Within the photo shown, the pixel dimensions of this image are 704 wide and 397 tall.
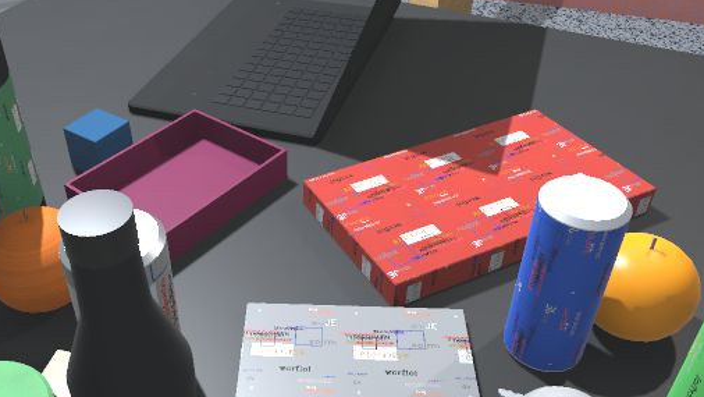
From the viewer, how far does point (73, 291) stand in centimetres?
42.6

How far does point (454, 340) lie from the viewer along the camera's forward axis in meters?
0.530

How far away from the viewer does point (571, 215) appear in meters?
0.447

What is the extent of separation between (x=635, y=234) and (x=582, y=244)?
0.110 m

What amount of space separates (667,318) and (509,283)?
4.61 inches

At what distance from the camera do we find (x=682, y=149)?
0.755m

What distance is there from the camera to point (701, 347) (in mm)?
390

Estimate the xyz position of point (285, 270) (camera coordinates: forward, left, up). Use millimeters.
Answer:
(592, 54, -59)

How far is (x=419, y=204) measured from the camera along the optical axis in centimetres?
62.8

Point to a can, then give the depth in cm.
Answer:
(565,270), 46.5 cm

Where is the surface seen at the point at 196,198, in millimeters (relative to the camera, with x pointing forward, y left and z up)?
(659, 142, 0)

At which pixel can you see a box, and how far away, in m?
(455, 202), 0.631 m

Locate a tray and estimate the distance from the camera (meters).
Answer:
(189, 176), 0.686 meters

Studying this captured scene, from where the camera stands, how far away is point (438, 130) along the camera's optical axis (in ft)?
2.528

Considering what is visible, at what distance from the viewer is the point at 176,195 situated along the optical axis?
661 millimetres

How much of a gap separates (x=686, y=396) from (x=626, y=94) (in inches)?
19.76

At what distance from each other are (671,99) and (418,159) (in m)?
0.323
